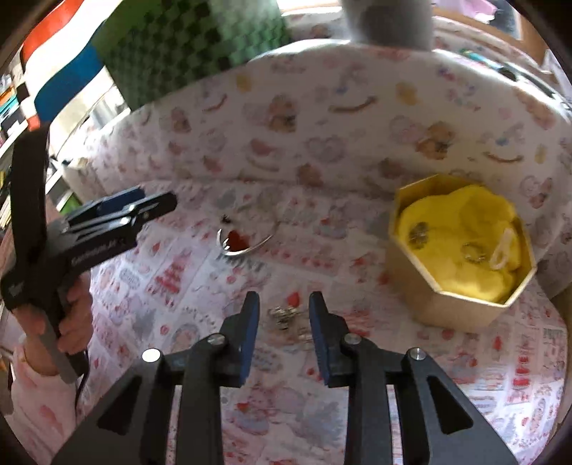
Operator: I'd like to know which is nearer the camera: pixel 142,230 or pixel 211,98.
Robot: Out of pixel 142,230 and pixel 211,98, closest to the camera is pixel 211,98.
Operator: What is the depth value of pixel 359,258 (metres)?
Robot: Pixel 359,258 has a depth from the camera of 0.168 meters.
Operator: Find the distance between pixel 380,258 and the camera. [metres]
Robot: Pixel 380,258 is at a depth of 0.163 meters.
